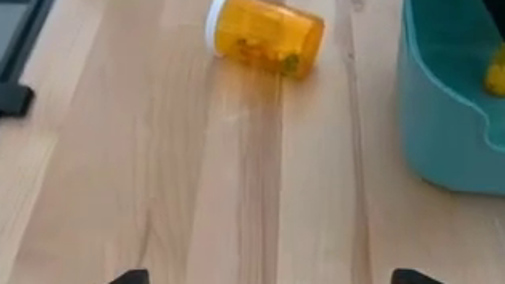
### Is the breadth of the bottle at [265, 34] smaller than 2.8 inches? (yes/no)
yes

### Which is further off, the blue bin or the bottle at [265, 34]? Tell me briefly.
The bottle, it's more distant.

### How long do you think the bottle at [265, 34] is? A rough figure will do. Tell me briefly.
3 inches end to end.

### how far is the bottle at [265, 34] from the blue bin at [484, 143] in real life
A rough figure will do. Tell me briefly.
Estimated: 6 inches.

